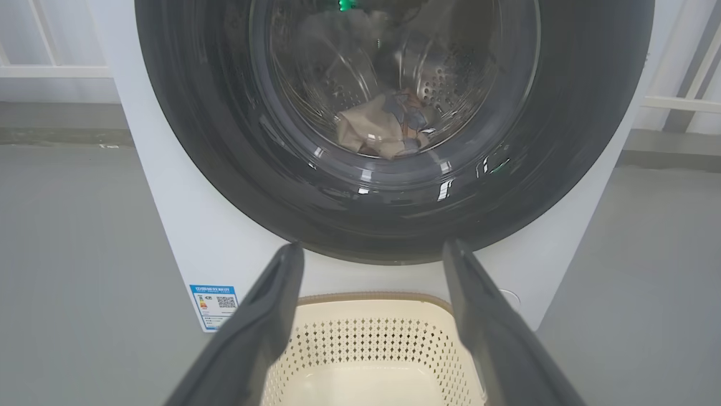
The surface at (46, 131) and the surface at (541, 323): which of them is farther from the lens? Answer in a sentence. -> The surface at (46, 131) sits farther back.
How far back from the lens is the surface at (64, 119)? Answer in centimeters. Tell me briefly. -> Looks like 104.2 cm.
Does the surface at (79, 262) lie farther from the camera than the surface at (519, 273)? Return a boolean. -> true
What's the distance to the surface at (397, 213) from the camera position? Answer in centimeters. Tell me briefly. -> Around 41.0 cm.
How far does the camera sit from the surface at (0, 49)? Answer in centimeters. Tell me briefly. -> 94.7 cm from the camera.
